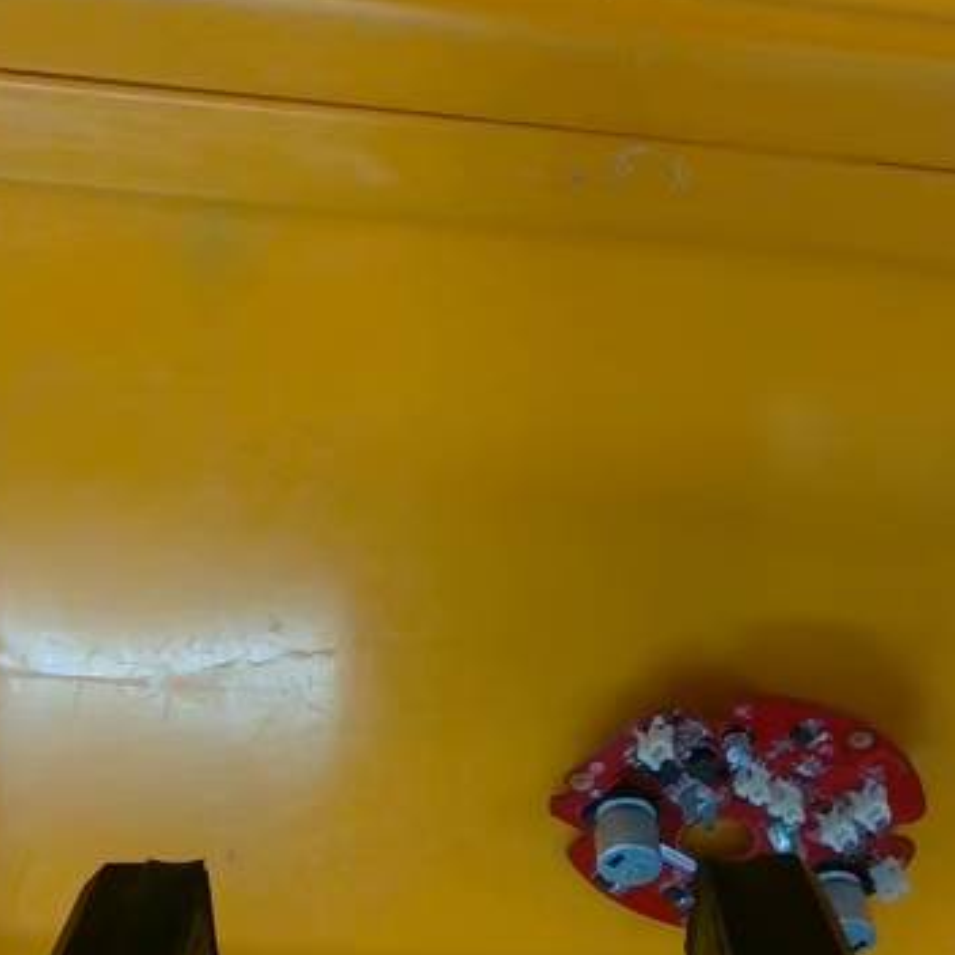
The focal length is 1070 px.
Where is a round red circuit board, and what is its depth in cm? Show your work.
Position in the image: (817, 785)
Endpoints: (576, 829), (920, 784)
Size in pixels = √((920 - 576)² + (829 - 784)²) = 347 px
Physical size ≈ 8.7 cm
Distance from the camera = focal length · physical size / size in pixels = 1070 · 8.7 / 347 = 26.8 cm
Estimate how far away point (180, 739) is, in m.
0.271
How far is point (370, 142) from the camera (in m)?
0.151
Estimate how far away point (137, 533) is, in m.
0.247
